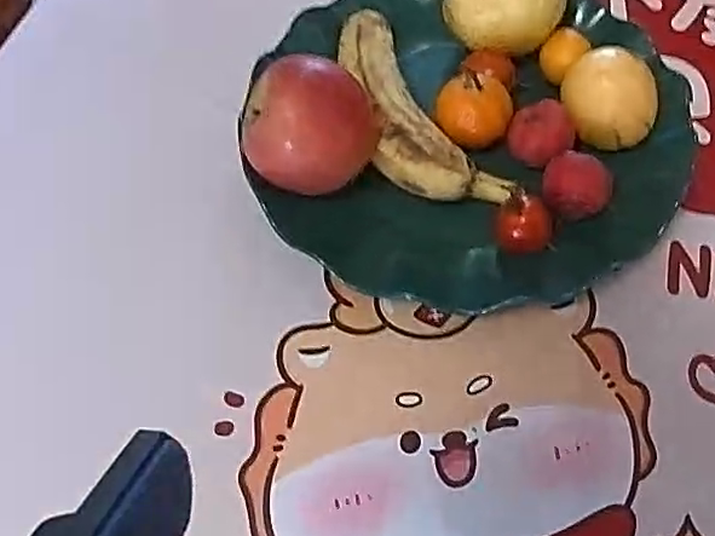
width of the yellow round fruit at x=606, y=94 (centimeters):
5
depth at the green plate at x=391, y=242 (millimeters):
358
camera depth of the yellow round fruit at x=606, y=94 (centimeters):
37
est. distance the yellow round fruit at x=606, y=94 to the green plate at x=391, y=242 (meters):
0.13
